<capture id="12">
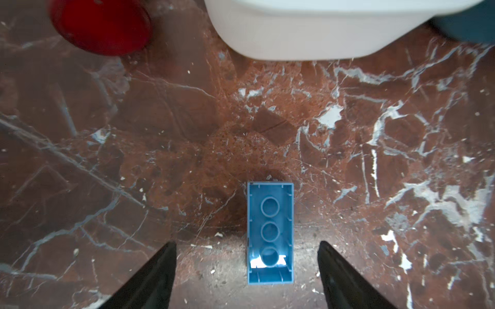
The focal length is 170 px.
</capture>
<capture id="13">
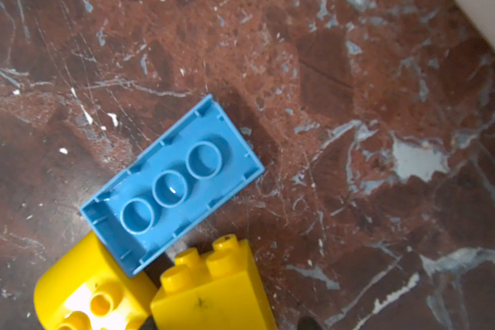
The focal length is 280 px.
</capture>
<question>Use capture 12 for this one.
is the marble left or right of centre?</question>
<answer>Left</answer>
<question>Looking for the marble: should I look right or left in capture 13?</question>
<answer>Right</answer>
